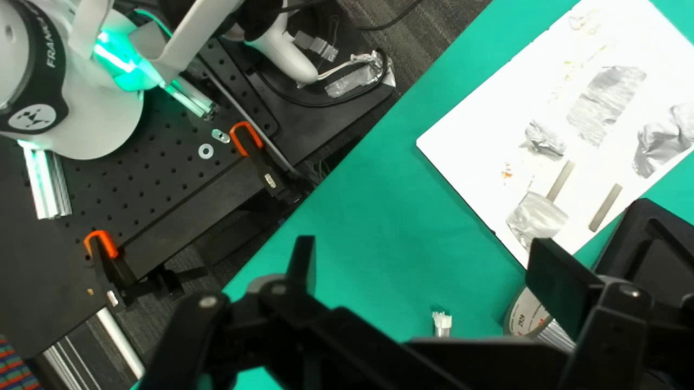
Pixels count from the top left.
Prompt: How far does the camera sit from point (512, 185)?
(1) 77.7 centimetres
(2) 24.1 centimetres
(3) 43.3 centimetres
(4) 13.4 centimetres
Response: 3

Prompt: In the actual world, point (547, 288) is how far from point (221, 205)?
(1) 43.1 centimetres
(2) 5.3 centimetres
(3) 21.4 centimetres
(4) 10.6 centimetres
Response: 1

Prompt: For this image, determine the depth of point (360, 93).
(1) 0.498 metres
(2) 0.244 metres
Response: 1

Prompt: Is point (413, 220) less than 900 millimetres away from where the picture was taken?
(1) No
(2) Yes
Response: 2

